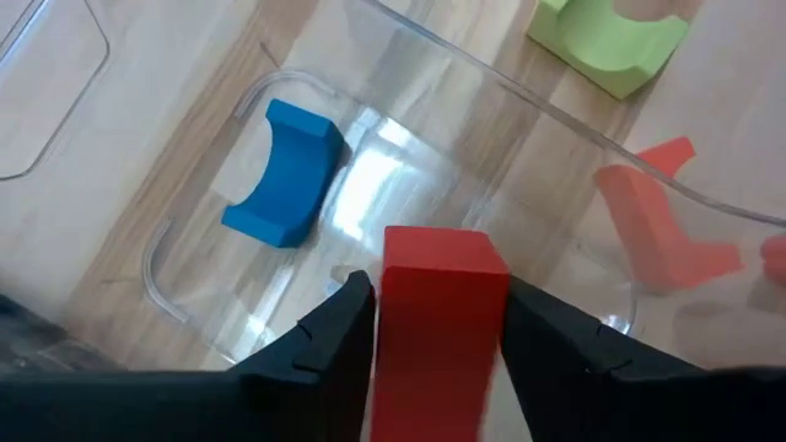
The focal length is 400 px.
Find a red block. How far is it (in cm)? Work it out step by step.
Pixel: (439, 322)
Endpoints: (378, 332), (498, 341)
Size in the image = √((498 − 378)² + (341 − 332)²) = 120 px
Actual size ≈ 2.9 cm
Depth = focal length × actual size ÷ size in the image = 400 × 2.9 ÷ 120 = 9.7 cm
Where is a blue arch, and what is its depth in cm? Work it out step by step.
Pixel: (285, 172)
Endpoints: (262, 242), (316, 114)
Size in the image = √((316 − 262)² + (242 − 114)²) = 139 px
Actual size ≈ 6.1 cm
Depth = focal length × actual size ÷ size in the image = 400 × 6.1 ÷ 139 = 17.6 cm
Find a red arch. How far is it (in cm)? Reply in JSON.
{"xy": [665, 227], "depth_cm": 16.9}
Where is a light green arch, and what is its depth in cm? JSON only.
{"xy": [610, 36], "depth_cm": 18.9}
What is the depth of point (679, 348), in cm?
19.4
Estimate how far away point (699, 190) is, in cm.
19.8
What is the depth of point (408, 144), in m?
0.206
